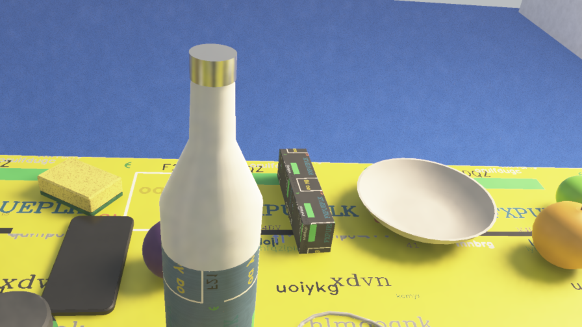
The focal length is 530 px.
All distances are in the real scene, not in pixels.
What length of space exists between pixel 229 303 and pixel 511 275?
380mm

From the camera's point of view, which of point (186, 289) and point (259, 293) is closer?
point (186, 289)

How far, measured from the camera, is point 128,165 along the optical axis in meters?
0.755

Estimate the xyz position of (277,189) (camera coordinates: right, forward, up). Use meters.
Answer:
(-0.019, 0.737, -0.035)

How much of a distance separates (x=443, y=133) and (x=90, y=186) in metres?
2.339

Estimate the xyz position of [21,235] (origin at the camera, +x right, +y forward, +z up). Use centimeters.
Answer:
(-31.1, 61.5, -8.3)

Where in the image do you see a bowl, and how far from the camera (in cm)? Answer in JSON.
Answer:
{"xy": [426, 200], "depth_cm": 73.8}

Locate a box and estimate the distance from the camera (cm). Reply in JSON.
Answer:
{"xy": [304, 202], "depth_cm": 64.1}

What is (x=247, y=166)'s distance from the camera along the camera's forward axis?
1.257 ft

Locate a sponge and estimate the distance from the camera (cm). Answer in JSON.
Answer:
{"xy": [80, 186], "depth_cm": 65.5}

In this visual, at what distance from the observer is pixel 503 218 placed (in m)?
0.724

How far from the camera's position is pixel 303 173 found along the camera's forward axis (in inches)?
27.29

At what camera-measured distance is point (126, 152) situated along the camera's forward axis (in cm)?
233.6

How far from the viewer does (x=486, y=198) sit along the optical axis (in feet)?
2.313

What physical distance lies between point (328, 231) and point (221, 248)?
0.858ft

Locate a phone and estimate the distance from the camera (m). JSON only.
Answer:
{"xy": [89, 266], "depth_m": 0.572}

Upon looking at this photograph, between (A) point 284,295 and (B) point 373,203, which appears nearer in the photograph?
(A) point 284,295

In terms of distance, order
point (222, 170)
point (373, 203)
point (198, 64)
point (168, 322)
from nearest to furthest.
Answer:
point (198, 64), point (222, 170), point (168, 322), point (373, 203)

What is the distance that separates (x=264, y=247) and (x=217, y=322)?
0.731ft

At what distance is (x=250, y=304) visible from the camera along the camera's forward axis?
1.415ft

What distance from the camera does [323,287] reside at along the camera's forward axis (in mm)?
587
